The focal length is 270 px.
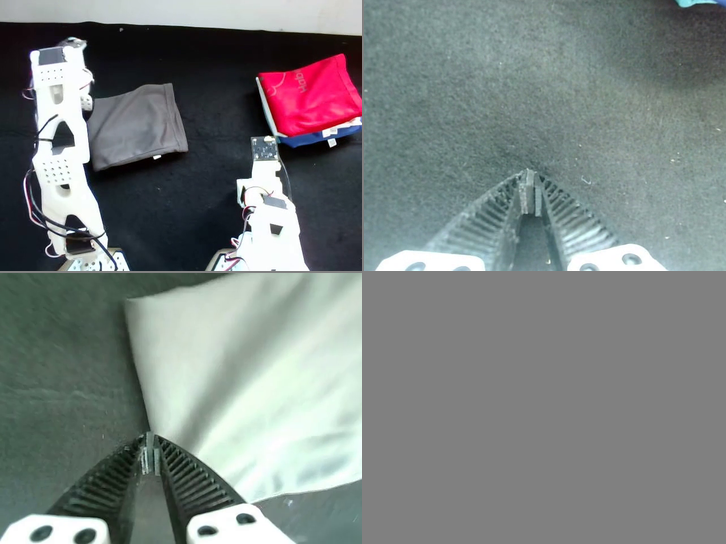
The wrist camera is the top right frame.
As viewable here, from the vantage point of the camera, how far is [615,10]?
0.150 m

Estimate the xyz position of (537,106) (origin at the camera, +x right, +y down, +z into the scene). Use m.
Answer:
(-0.004, -0.016, 0.147)

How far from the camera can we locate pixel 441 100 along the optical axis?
0.144 meters

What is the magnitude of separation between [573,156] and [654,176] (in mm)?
48

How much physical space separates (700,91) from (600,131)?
6.2 centimetres

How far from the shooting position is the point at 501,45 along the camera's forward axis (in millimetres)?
146

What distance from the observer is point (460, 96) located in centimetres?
14.5

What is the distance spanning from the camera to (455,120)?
0.475 ft

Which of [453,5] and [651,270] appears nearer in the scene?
[651,270]

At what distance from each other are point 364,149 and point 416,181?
0.098 ft

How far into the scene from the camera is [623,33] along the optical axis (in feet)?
0.493

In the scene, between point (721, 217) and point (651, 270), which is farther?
point (721, 217)

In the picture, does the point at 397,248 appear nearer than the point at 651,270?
No

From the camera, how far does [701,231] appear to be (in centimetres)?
15.2

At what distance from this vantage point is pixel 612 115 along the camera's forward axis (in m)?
0.150

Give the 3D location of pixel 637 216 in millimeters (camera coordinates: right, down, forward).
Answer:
(51, 45, 150)

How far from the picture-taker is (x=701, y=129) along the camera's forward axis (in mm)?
152

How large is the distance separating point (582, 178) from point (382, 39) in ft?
0.415

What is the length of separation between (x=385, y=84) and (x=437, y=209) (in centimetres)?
6.9

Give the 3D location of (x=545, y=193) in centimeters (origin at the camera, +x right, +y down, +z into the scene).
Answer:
(0.0, 2.5, 11.6)
